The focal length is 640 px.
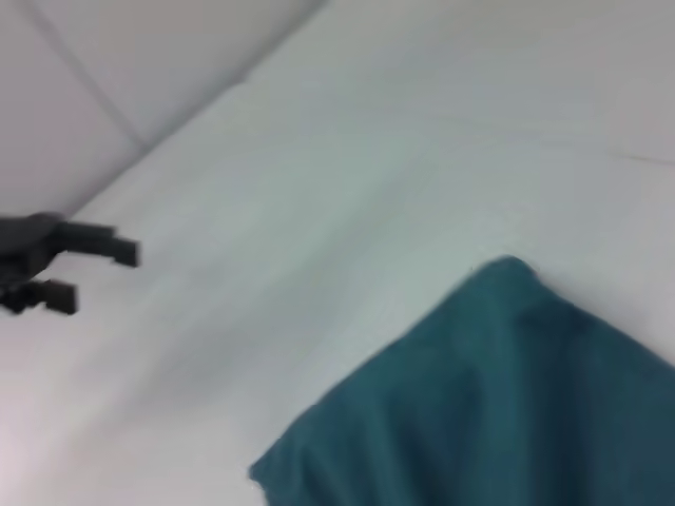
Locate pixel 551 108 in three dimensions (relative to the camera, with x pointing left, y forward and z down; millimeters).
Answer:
(-173, 540, -123)

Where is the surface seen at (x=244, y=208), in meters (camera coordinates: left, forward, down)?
(0.102, 0.651, -0.047)

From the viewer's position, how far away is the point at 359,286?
0.49m

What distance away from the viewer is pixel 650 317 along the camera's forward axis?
14.60 inches

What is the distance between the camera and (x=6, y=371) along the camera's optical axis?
0.62 meters

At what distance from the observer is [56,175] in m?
0.78

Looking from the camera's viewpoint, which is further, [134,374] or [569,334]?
[134,374]

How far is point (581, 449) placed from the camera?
0.33 m

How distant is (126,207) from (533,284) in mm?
528

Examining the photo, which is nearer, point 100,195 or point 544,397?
point 544,397

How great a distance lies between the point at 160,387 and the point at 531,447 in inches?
11.99

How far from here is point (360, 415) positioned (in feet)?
1.22

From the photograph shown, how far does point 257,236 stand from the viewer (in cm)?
60.4

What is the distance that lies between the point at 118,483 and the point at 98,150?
475mm

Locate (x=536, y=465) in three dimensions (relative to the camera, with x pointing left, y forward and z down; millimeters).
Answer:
(-98, 329, 108)

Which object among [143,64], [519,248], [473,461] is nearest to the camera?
[473,461]

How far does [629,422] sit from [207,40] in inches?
28.51

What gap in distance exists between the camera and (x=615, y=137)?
0.48 m

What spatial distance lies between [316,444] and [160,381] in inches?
7.99

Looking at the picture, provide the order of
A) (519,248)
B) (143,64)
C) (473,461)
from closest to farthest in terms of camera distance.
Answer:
1. (473,461)
2. (519,248)
3. (143,64)

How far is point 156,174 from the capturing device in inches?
31.08

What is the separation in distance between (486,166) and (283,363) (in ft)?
0.75

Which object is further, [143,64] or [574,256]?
[143,64]
